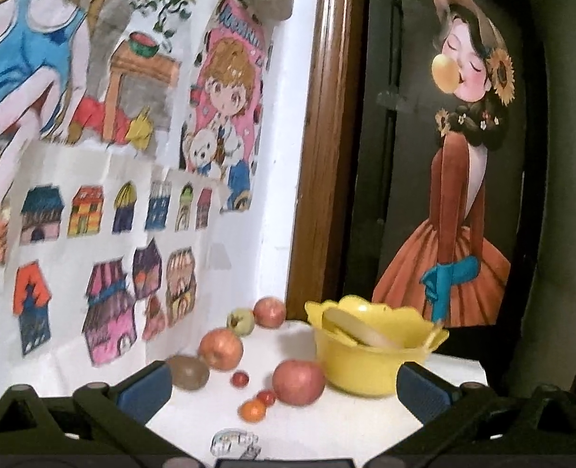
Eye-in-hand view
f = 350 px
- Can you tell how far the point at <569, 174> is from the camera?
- About 1.183 meters
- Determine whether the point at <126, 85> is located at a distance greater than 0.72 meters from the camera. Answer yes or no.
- No
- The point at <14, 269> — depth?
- About 0.224 meters
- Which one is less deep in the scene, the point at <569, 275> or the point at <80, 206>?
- The point at <80, 206>
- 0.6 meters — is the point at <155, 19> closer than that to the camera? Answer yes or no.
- Yes
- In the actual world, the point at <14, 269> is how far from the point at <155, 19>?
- About 0.308 meters
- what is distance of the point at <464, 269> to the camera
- About 1.073 meters
